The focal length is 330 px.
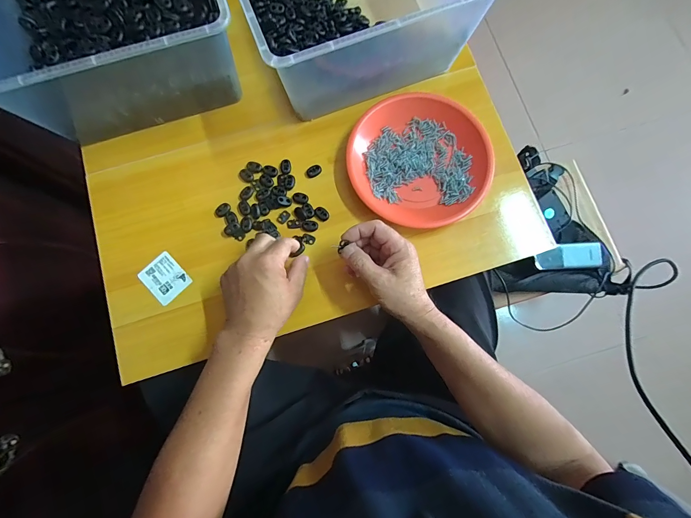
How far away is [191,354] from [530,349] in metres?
0.797

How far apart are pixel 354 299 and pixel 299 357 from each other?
0.546 metres

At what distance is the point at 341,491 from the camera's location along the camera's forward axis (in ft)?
0.986

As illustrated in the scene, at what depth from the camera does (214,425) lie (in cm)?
31.7

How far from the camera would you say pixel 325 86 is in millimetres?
449

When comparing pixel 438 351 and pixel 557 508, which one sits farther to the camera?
pixel 438 351

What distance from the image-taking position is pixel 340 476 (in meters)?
0.325

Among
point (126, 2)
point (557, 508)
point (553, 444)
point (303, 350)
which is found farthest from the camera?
point (303, 350)

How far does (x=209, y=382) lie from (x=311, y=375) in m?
0.244

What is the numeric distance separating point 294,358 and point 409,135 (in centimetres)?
66.3

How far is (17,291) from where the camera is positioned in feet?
1.591

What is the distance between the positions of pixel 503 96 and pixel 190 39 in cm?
114.5

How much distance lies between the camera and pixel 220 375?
339mm

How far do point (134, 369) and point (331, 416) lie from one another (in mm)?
261

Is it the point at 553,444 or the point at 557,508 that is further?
the point at 553,444

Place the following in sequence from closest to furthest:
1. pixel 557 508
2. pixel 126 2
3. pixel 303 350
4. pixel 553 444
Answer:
pixel 557 508 → pixel 553 444 → pixel 126 2 → pixel 303 350

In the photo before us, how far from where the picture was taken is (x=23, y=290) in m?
0.493

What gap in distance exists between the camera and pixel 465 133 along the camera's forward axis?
469mm

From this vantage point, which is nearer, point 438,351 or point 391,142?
point 438,351

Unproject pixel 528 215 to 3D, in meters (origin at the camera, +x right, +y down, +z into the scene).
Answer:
(0.249, -0.060, 0.455)

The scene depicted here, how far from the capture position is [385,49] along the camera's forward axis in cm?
42.2

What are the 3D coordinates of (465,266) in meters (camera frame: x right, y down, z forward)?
(0.169, 0.010, 0.468)

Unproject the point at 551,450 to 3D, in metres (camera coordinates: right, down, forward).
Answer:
(0.211, 0.197, 0.342)
